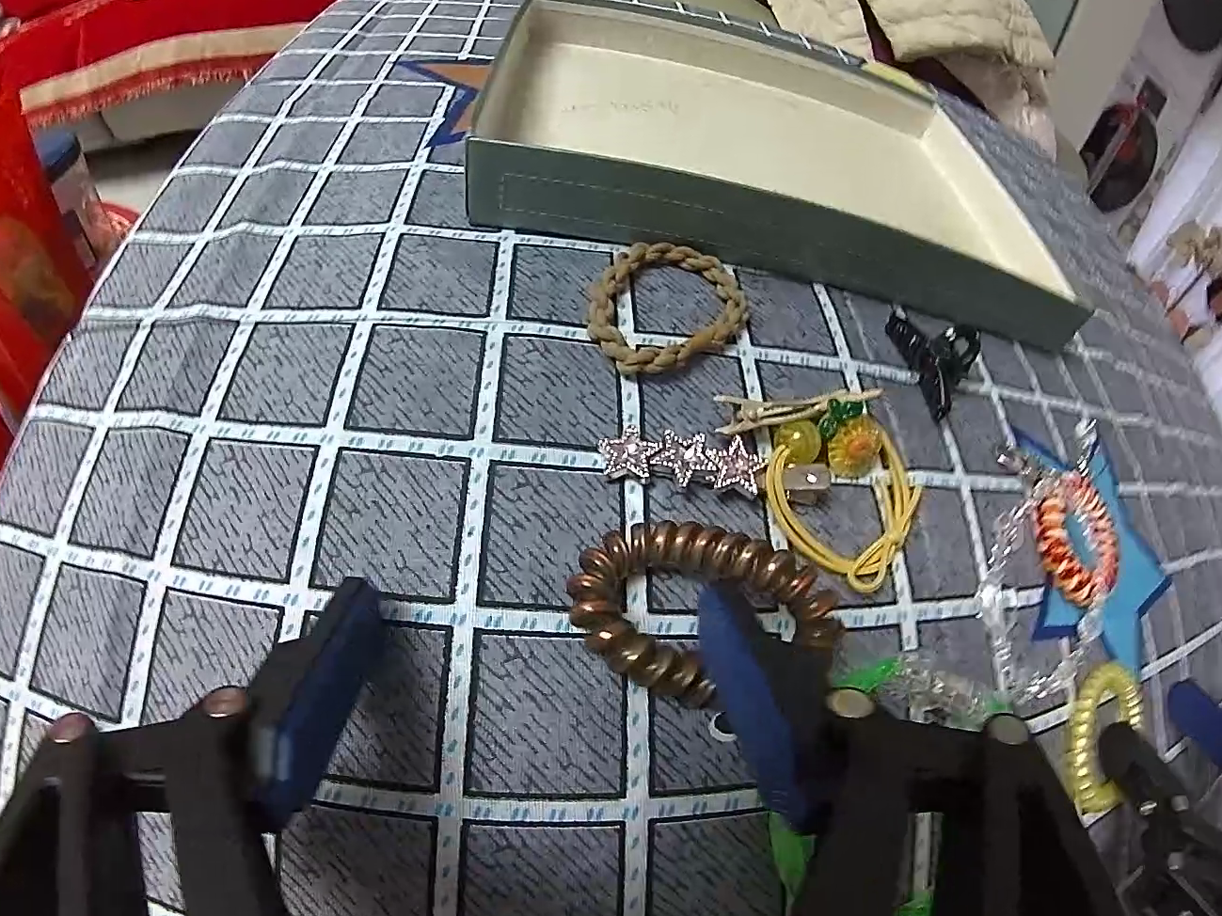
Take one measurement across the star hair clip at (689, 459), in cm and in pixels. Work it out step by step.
Physical size ~ 4.4 cm
Edges: (598, 447), (763, 469)
Size in pixels = sqrt((763 - 598)**2 + (469 - 447)**2) = 166 px
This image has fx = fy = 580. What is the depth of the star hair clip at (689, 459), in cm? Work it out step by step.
Depth = focal length * physical size / size in pixels = 580 * 4.4 / 166 = 15.4 cm
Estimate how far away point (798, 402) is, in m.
0.156
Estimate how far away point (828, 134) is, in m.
0.277
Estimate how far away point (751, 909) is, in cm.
9.2
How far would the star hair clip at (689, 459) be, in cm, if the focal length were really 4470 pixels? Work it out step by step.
Depth = focal length * physical size / size in pixels = 4470 * 4.4 / 166 = 118.5 cm
